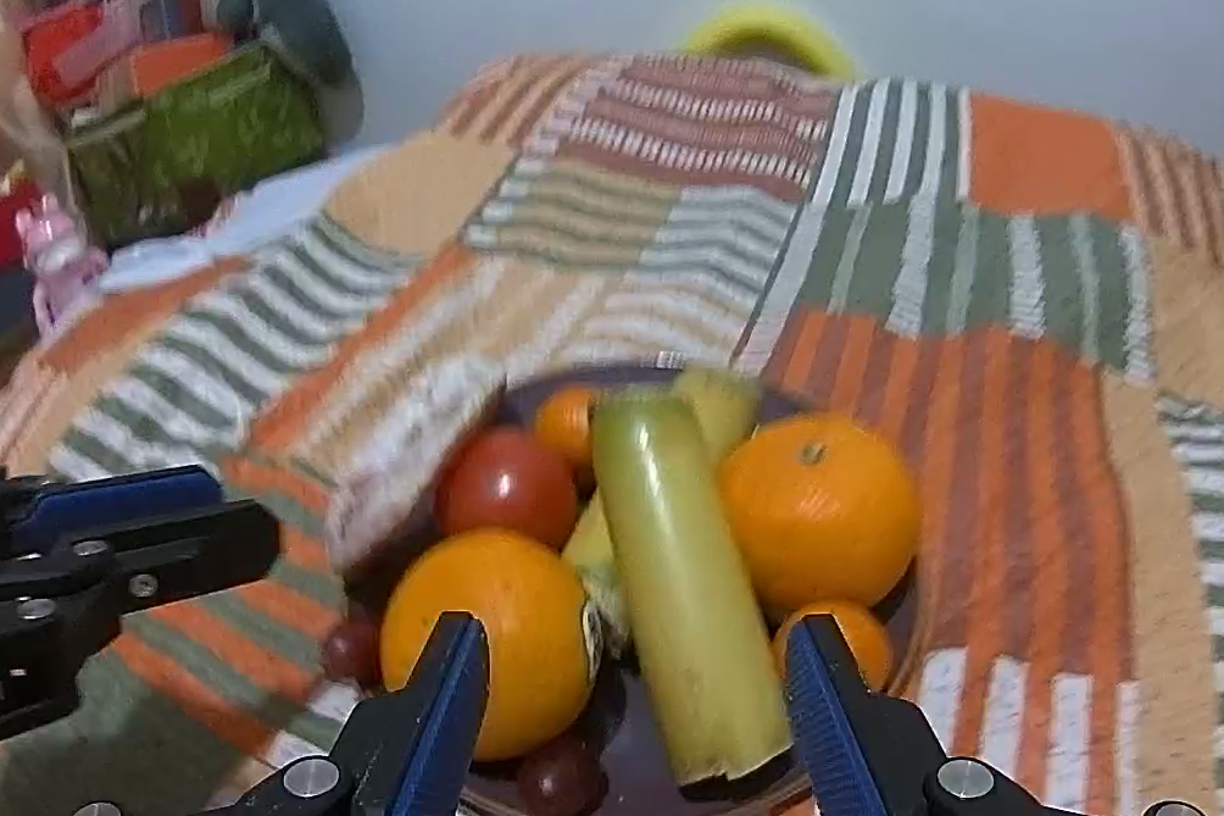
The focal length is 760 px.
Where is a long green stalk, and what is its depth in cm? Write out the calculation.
Position in the image: (683, 583)
Opposite edges: (626, 390), (742, 777)
Apparent span = √((742 − 626)² + (777 − 390)²) = 404 px
Actual span ≈ 10.9 cm
Depth = focal length × actual span ÷ apparent span = 760 × 10.9 ÷ 404 = 20.5 cm
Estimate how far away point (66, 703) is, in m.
0.086
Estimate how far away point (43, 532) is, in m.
0.138
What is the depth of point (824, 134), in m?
0.501
